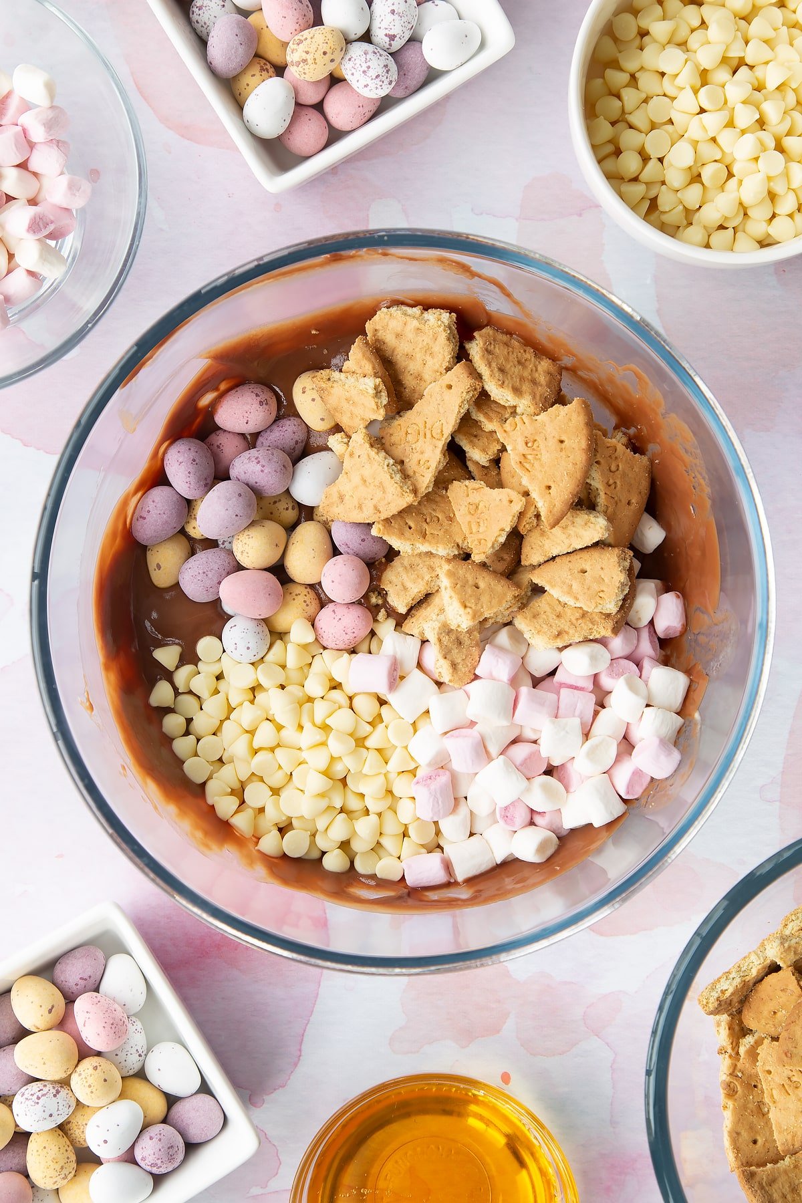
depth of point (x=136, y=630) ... 0.49 meters
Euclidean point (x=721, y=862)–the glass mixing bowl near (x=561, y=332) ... 0.21 meters
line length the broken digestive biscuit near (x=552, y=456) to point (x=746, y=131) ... 0.14 meters
